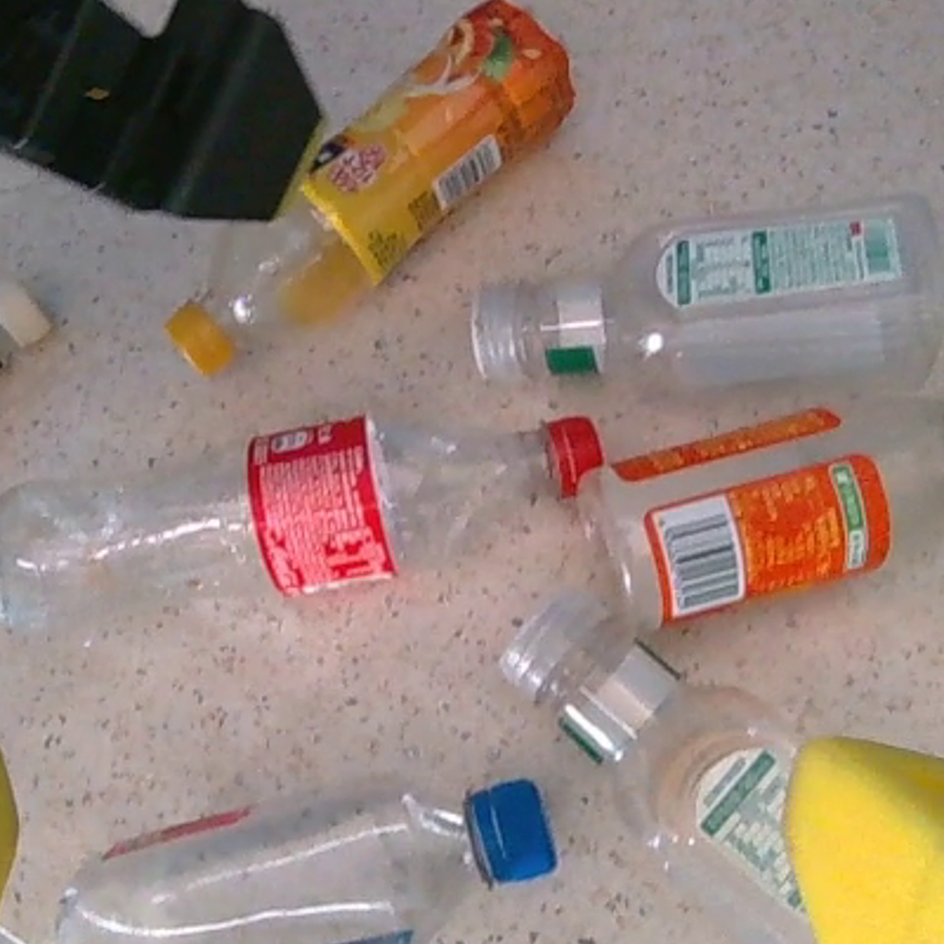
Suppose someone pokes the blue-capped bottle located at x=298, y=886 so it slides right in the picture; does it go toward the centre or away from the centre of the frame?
toward the centre

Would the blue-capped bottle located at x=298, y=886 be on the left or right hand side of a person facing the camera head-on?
right

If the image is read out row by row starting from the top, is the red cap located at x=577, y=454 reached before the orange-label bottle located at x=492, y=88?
no

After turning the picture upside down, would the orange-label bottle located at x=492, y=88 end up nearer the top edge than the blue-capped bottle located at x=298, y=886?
no

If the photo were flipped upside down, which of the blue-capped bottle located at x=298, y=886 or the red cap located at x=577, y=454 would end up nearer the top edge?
the blue-capped bottle

